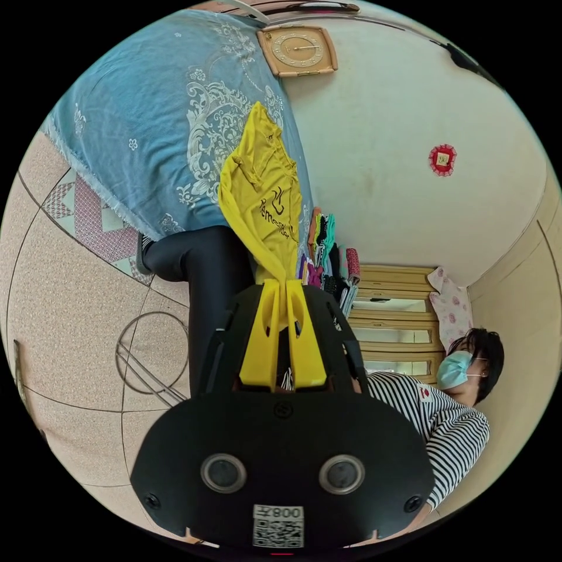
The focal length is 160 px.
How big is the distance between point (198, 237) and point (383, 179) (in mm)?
1609

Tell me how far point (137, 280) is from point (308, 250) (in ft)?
4.22

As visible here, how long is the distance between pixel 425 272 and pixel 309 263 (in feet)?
7.10

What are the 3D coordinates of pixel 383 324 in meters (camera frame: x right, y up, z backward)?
(1.371, -0.539, -1.964)

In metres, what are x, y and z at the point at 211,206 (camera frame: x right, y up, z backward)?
(-0.178, 0.191, -0.356)

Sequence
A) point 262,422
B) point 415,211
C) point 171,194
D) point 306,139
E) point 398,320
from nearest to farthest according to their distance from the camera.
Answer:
point 262,422 < point 171,194 < point 306,139 < point 415,211 < point 398,320

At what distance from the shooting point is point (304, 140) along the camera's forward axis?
1020 millimetres

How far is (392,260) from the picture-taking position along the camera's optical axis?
217.2 centimetres

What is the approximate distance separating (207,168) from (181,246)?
21.9 cm

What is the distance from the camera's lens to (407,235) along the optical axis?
1.66m

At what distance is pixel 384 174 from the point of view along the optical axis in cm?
110.8

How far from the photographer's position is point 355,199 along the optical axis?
1.46m

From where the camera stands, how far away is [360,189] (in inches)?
52.46

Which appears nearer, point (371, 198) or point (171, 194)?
point (171, 194)

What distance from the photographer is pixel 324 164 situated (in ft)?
3.94

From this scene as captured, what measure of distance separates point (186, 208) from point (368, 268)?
2527mm

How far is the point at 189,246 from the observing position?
15.34 inches

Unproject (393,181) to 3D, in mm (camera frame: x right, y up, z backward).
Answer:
(1012, 953, -1134)

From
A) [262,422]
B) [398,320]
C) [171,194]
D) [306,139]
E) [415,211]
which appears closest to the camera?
[262,422]

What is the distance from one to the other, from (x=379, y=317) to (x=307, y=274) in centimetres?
152.0

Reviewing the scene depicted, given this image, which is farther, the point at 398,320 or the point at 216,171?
the point at 398,320

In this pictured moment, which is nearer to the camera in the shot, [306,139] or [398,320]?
[306,139]

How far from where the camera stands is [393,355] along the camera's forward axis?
5.796 ft
